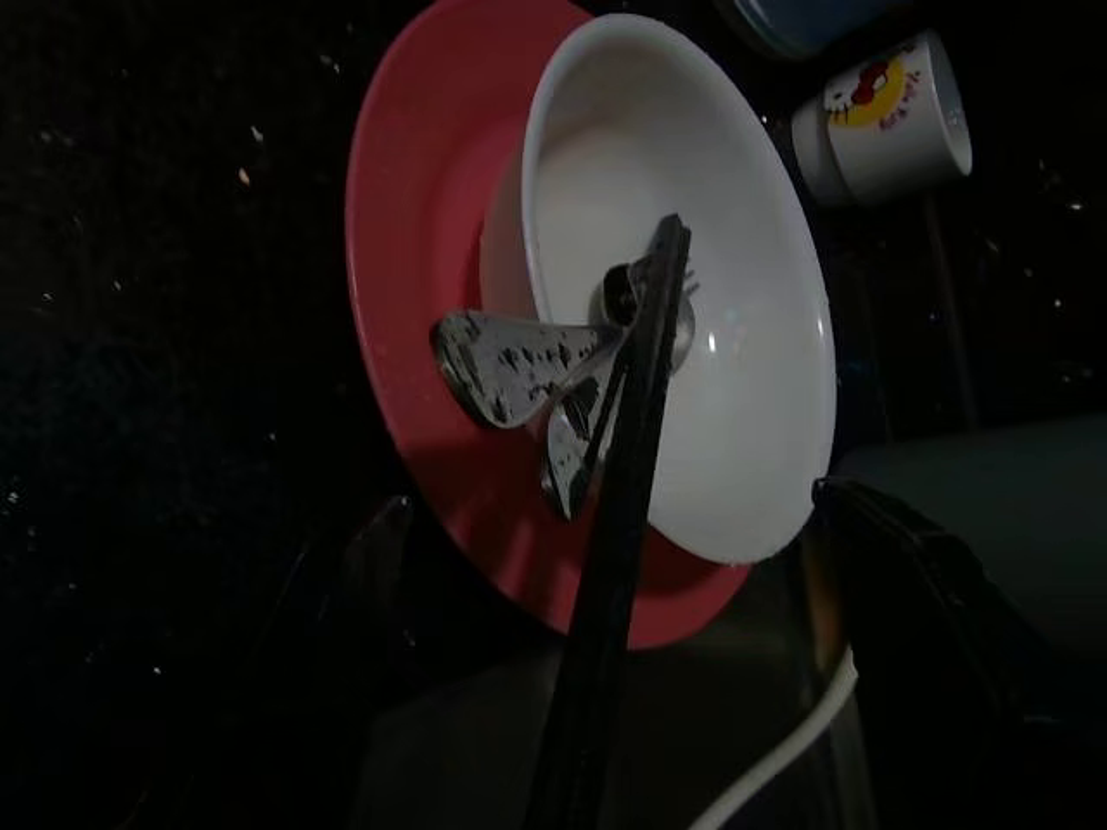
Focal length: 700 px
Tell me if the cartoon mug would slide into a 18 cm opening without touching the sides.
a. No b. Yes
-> b.
